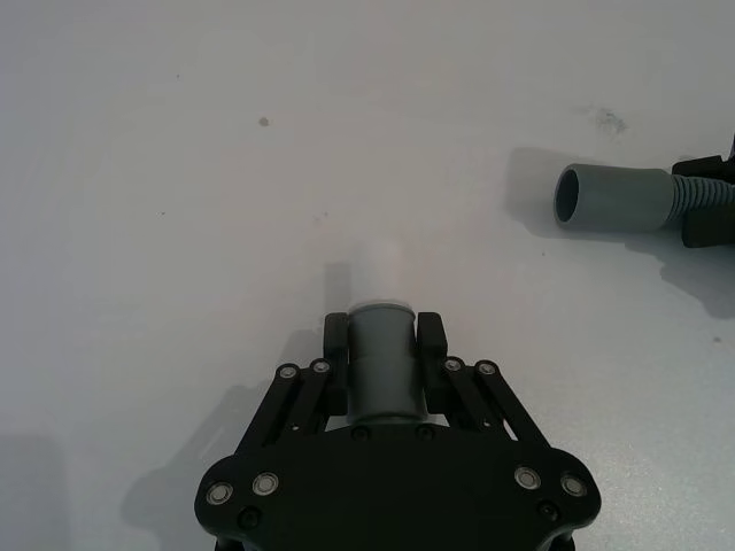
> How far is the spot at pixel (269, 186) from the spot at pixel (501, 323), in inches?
5.0 in
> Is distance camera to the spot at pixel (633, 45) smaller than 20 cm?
no
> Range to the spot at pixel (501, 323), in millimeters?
197 mm
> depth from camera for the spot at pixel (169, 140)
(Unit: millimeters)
234 mm
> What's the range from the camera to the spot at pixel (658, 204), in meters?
0.191 m
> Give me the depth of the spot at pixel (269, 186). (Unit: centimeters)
22.4 cm
